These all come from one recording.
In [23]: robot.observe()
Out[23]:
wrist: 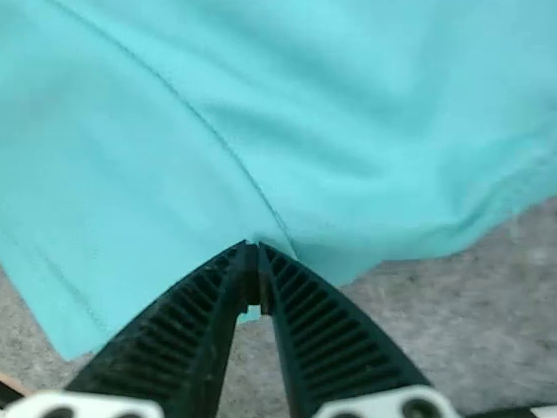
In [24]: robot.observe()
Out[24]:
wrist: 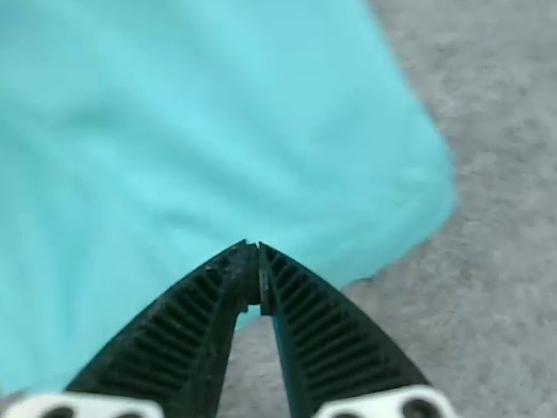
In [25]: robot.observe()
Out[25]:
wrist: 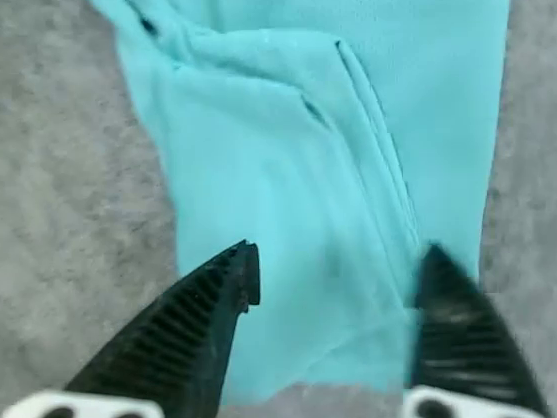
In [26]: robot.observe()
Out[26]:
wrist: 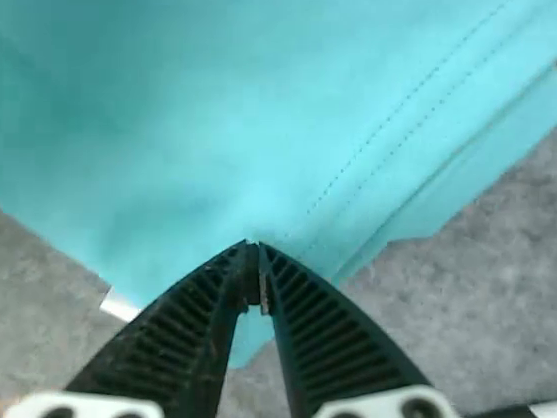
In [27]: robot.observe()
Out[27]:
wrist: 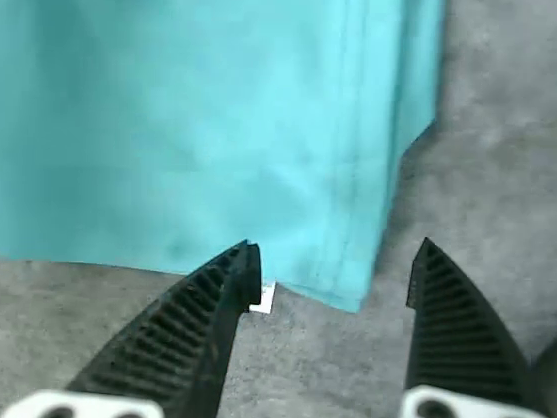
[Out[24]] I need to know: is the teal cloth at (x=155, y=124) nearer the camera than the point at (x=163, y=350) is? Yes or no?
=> No.
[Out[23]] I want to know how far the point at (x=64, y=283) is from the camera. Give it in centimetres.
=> About 15.6 cm.
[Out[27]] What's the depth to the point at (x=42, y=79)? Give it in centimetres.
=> About 17.0 cm.
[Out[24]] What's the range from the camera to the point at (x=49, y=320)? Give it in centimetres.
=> About 19.4 cm.
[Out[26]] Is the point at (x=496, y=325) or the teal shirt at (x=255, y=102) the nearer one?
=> The teal shirt at (x=255, y=102).
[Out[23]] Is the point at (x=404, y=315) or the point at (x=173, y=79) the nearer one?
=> The point at (x=173, y=79).
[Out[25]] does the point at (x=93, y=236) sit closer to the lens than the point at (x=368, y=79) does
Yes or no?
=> No.
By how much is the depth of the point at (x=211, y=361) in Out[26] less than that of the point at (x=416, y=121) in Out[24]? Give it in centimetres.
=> 10.5 cm.
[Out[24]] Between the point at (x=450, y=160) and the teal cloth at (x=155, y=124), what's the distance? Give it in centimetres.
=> About 13.4 cm.
